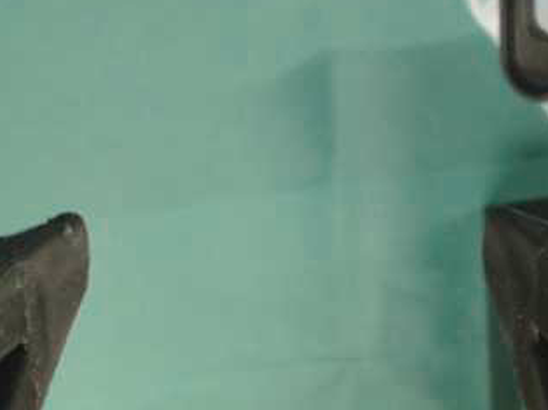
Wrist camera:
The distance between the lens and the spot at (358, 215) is 43 cm.
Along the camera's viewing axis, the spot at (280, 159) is 41 cm out.
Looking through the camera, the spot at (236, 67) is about 39 cm away.
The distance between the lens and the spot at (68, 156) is 40 cm.
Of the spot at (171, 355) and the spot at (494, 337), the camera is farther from the spot at (171, 355).
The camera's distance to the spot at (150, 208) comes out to 42 cm.
